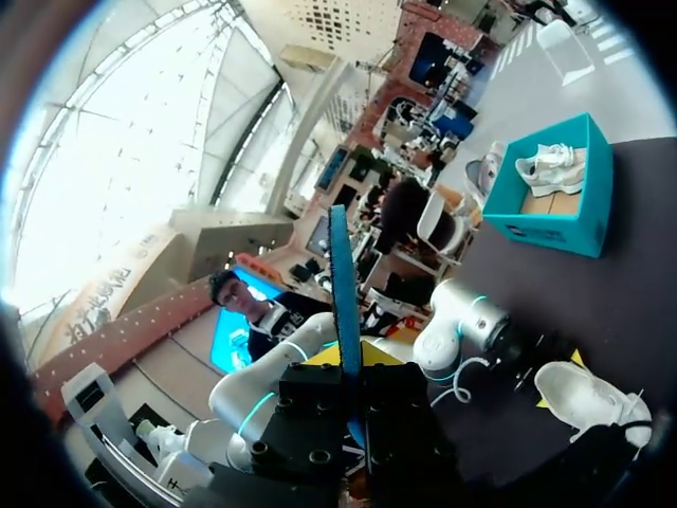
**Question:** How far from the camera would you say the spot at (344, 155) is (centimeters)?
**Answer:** 689.4 centimeters from the camera.

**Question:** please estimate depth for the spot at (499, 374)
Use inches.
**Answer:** I'd estimate 15.6 inches.

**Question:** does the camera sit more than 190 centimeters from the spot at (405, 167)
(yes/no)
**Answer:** Yes.

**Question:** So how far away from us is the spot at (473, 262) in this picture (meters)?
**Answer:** Looks like 0.756 meters.

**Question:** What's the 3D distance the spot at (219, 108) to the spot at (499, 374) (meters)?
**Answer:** My estimate is 7.611 meters.

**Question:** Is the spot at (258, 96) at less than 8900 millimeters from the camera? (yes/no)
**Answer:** Yes.

